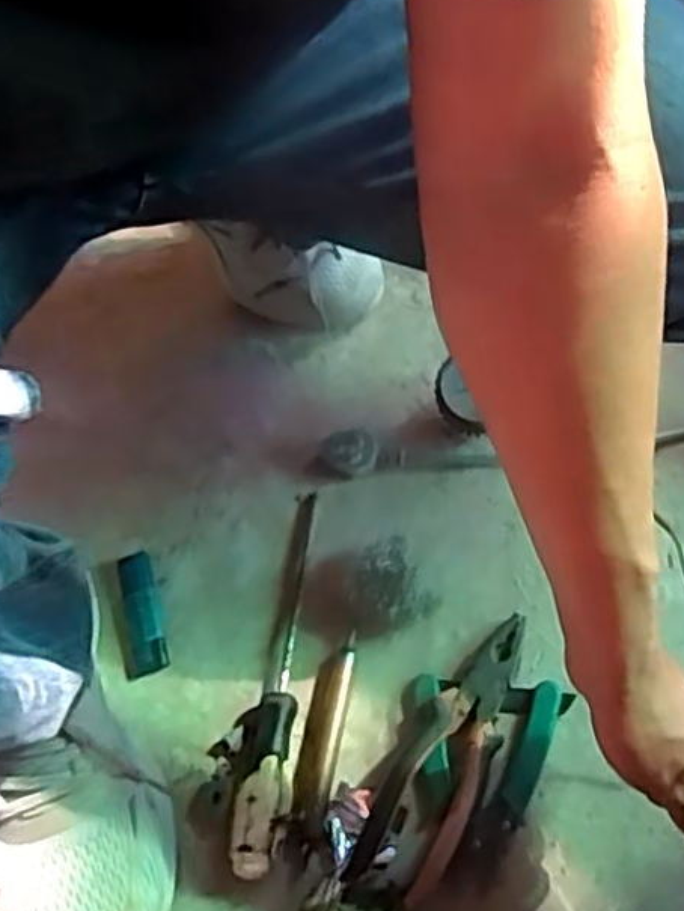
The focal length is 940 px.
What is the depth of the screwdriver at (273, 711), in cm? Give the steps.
Opposite edges: (297, 505), (261, 881)
Real size across the view ~ 25.1 cm
Apparent size = sqrt((297 - 261)**2 + (881 - 505)**2) = 378 px
Depth = focal length * real size / apparent size = 940 * 25.1 / 378 = 62.4 cm
